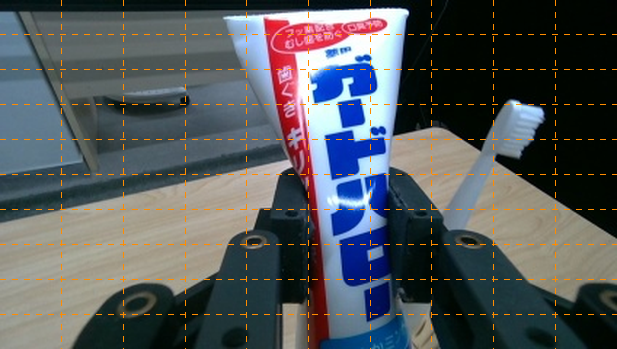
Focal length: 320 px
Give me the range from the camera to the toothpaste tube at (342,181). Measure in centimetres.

9

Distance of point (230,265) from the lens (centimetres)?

6

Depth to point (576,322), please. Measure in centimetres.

6

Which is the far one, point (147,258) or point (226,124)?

point (226,124)

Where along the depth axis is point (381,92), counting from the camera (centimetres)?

9

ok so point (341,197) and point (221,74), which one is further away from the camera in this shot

point (221,74)

